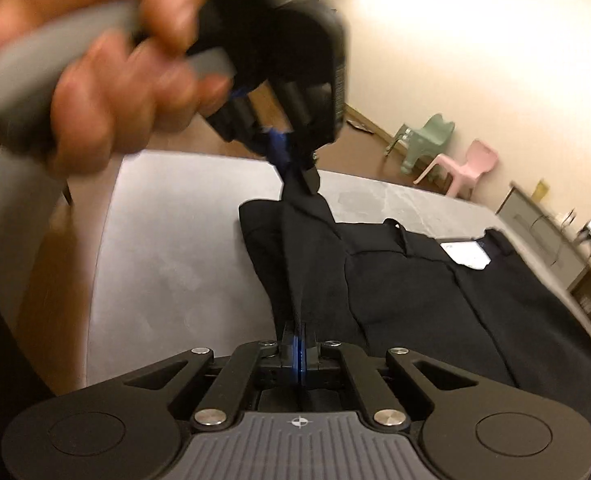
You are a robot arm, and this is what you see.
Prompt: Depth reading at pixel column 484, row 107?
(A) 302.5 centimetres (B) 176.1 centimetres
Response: (B)

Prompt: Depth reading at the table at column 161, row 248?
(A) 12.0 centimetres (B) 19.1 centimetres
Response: (B)

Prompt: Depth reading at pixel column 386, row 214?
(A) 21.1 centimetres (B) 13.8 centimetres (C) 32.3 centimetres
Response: (C)

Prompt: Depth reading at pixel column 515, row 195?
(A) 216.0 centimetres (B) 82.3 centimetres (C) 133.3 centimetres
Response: (C)

